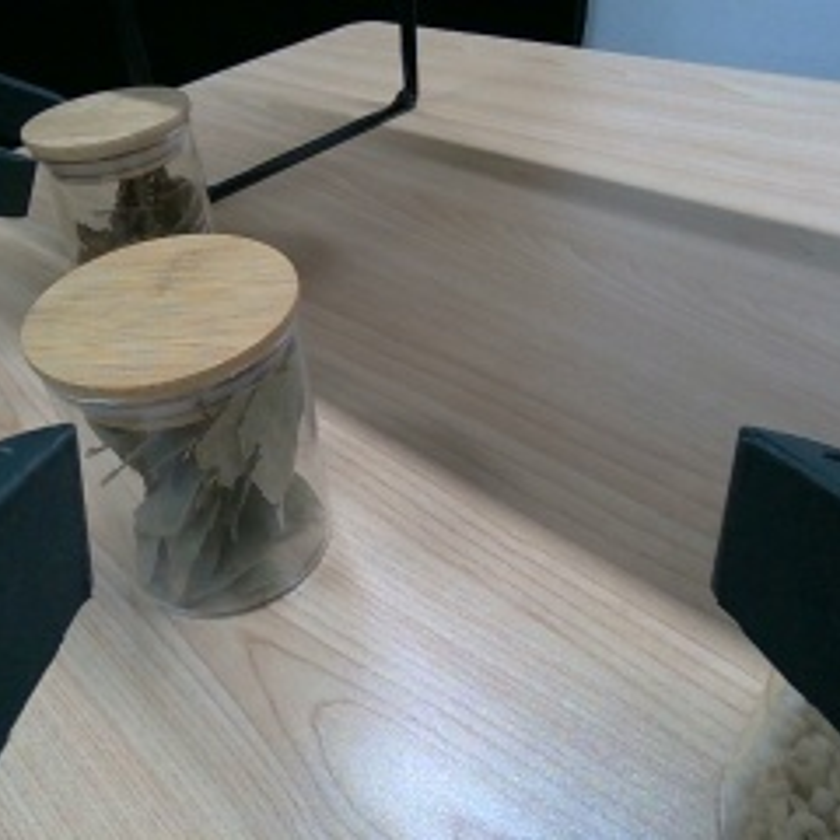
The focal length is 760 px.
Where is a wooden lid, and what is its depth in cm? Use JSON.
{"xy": [169, 313], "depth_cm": 17.8}
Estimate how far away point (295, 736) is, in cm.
18.4
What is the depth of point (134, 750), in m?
0.186
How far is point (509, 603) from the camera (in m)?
0.206
